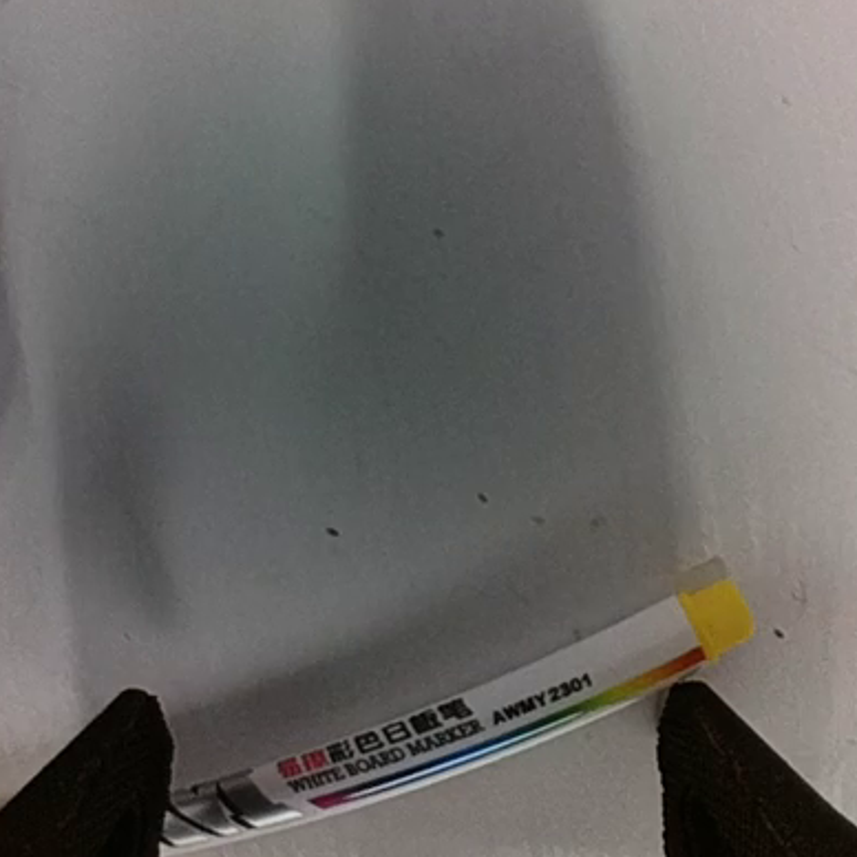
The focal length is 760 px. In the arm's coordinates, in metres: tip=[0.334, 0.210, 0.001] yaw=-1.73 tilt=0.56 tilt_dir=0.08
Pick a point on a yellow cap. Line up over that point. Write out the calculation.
Yellow cap: at (718, 608)
Going straight down, the gripper lands at: (436, 706)
Gap right in the picture ~ 0.039 m
Gap up in the picture ~ 0.013 m
Picture right, in the arm's axes = (cos(yaw), sin(yaw)) = (cos(-1.73), sin(-1.73)) = (-0.159, -0.987)
Picture up, in the arm's axes = (-sin(yaw), cos(yaw)) = (0.987, -0.159)
Move = gap right * picture right + gap up * picture up = 0.039 * (-0.159, -0.987) + 0.013 * (0.987, -0.159) = (0.007, -0.041) m
New position = tip + move = (0.334, 0.210) + (0.007, -0.041) = (0.341, 0.169) m
Length of the move = sqrt(0.007**2 + (-0.041)**2) = 0.042 m
Already lined up (within 0.02 m)? 0.042 >= 0.02, so no
